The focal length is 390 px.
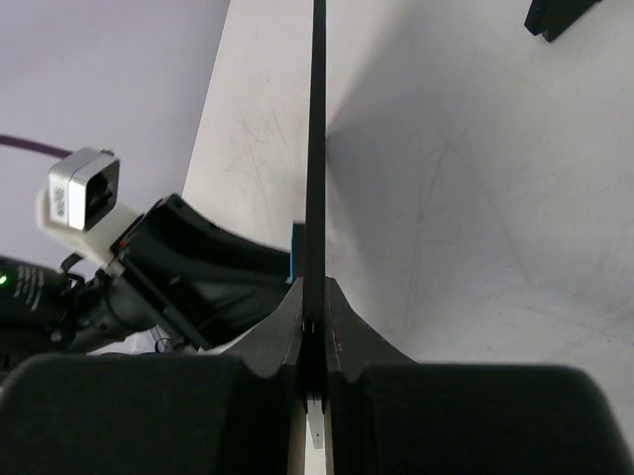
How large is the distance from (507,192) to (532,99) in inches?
2.39

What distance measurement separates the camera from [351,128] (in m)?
0.383

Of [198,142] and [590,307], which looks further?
[198,142]

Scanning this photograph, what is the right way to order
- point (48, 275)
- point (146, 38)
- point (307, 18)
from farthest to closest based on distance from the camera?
point (146, 38) > point (307, 18) > point (48, 275)

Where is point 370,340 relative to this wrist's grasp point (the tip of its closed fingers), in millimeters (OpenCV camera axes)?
(13, 4, -63)

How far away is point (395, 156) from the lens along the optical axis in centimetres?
33.0

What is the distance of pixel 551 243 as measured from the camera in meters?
0.223

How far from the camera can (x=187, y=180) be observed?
0.759 metres

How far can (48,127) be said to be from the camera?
67.0cm

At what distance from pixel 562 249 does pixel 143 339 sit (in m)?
0.823

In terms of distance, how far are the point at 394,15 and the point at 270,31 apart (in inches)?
10.61

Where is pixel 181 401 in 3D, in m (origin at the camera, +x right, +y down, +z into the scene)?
(-0.011, 0.013, 0.032)

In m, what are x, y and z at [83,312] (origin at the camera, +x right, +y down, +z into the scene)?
(-0.176, 0.052, 0.288)

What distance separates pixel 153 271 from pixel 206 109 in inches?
22.08

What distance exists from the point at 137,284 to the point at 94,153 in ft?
0.295

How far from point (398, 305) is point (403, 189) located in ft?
0.309

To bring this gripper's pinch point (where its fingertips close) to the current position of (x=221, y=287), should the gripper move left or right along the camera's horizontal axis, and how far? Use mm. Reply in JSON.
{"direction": "left", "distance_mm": 65}

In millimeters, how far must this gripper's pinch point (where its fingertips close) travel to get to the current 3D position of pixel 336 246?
227

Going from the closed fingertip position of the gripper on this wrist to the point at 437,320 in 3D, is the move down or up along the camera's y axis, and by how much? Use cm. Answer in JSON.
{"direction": "down", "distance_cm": 3.8}

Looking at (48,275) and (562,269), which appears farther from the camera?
(48,275)

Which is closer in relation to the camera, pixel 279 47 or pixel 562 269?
pixel 562 269

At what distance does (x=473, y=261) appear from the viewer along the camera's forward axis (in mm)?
260

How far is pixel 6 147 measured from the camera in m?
0.647

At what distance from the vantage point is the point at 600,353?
0.645 ft

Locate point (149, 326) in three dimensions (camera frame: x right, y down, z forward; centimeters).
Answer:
(-12.9, 6.4, 29.4)

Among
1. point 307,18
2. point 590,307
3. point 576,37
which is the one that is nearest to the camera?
point 590,307

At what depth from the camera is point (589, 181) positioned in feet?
0.694
